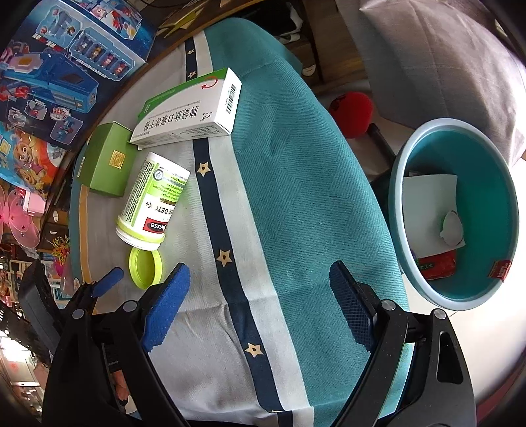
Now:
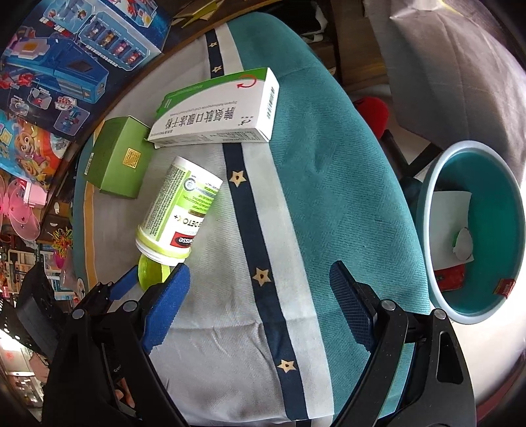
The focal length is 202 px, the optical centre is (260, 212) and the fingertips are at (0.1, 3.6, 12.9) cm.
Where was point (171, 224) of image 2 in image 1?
[143, 210]
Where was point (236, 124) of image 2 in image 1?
[198, 120]
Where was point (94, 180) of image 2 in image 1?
[85, 181]
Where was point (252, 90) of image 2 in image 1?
[213, 89]
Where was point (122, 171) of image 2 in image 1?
[109, 172]
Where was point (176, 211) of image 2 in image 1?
[147, 198]
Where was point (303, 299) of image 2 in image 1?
[262, 278]
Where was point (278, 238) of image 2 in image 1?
[238, 220]
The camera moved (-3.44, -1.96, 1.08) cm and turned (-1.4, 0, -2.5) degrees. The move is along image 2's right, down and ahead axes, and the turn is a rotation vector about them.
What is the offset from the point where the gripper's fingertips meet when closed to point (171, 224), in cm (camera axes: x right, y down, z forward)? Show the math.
Same point in image 1: (143, 210)
Lens distortion: too large to triangulate
Depth: about 15.1 cm
Right of the camera: about -7.1 cm
Down from the camera: about 1.0 cm
From the fingertips = (right, down, depth) - fingertips = (-7.1, 1.0, 15.1) - (0.1, 3.6, 12.9) = (-7.2, -2.6, 2.2) cm
Would closing now pinch that exact spot? no
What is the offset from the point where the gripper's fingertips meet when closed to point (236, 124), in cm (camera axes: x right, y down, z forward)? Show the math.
Same point in image 1: (198, 120)
Lens distortion: too large to triangulate
Depth: about 16.0 cm
Right of the camera: about -2.1 cm
Down from the camera: about -7.4 cm
From the fingertips = (right, down, depth) - fingertips = (-2.1, -7.4, 16.0) - (0.1, 3.6, 12.9) = (-2.2, -11.0, 3.1) cm
Would closing now pinch that exact spot? no
